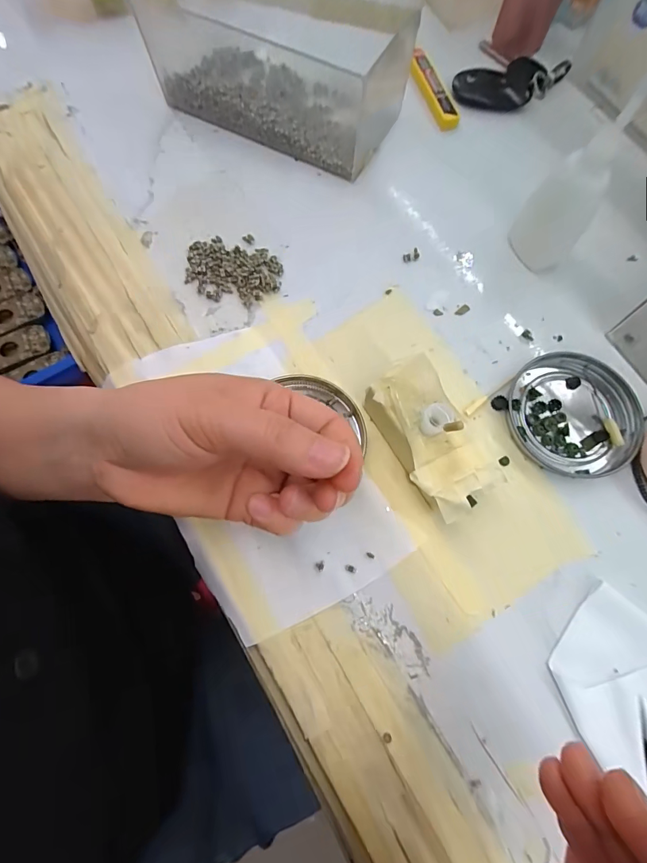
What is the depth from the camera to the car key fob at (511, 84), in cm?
33.6
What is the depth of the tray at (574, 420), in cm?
25.0
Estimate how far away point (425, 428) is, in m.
0.203
